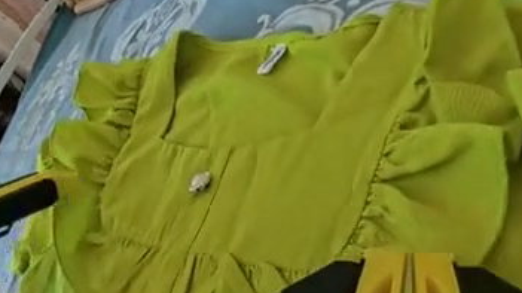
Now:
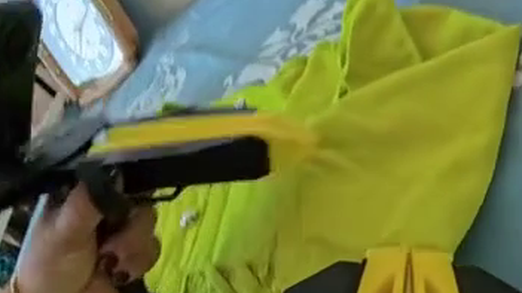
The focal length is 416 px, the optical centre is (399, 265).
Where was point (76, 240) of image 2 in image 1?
moved
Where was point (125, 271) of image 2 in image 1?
moved
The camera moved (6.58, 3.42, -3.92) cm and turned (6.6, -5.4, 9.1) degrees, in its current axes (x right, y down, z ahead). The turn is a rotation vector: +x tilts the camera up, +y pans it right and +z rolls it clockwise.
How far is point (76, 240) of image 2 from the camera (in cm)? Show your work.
In image 1: it moved, so can't triangulate
Depth by eye: about 17.6 cm
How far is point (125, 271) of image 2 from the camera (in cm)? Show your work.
In image 1: it moved, so can't triangulate
Depth by eye: about 20.9 cm
